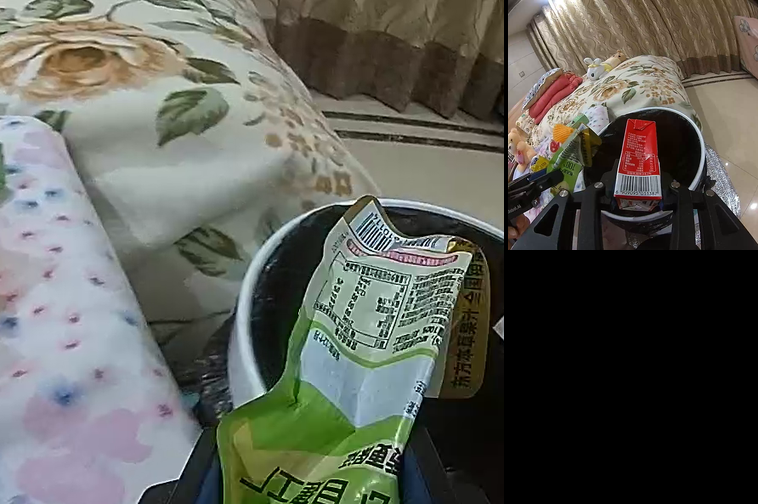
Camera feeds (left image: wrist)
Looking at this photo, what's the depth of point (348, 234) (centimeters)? Around 15.2 cm.
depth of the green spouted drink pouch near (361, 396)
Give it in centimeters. Around 11.4 cm.
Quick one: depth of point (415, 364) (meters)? Around 0.115 m.
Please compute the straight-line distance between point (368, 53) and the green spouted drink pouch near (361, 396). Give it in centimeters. Around 168.3 cm.
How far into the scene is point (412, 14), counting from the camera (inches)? Around 59.7 in.
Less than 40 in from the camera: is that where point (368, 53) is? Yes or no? No.
